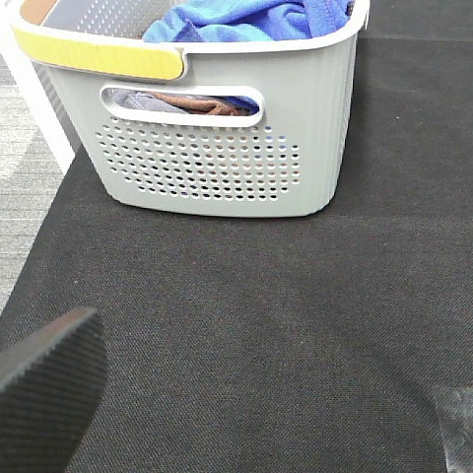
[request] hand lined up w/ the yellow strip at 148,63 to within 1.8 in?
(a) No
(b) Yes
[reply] (a) No
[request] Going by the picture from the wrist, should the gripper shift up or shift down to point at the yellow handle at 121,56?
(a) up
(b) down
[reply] (a) up
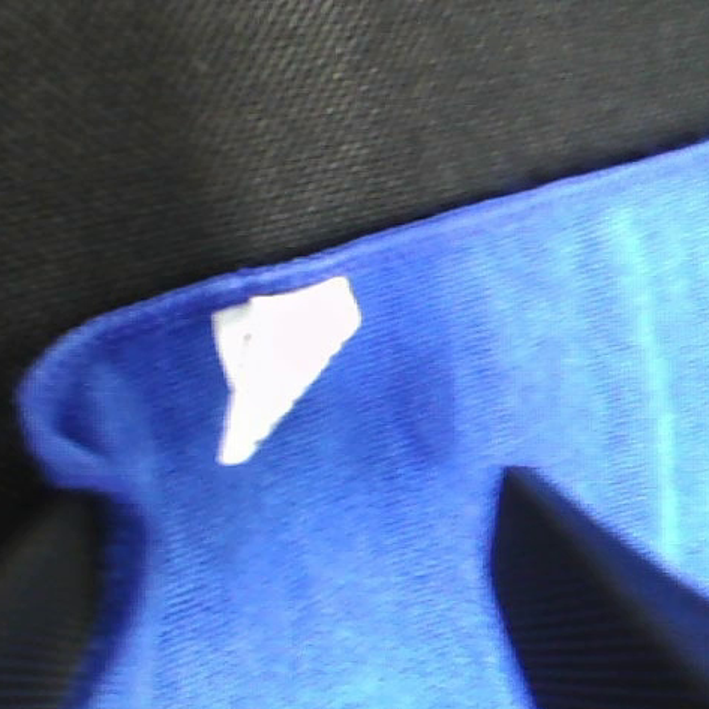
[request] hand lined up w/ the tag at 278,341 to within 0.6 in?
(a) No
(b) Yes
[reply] (a) No
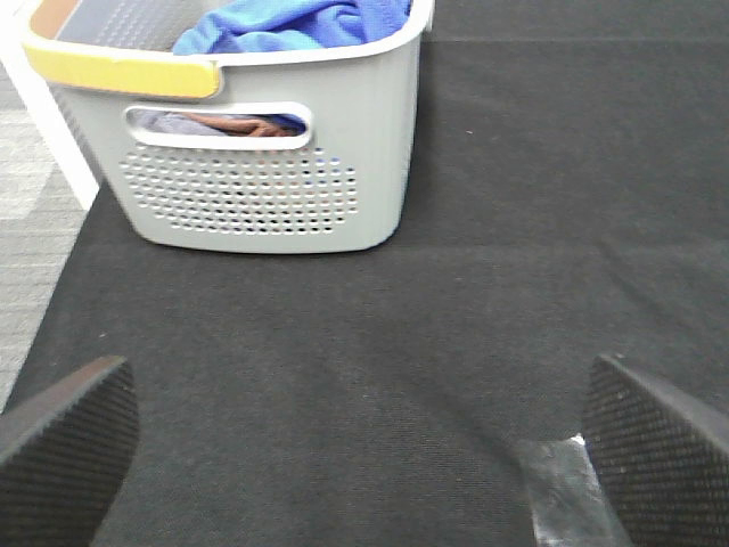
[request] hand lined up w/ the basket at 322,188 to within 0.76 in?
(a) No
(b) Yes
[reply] (a) No
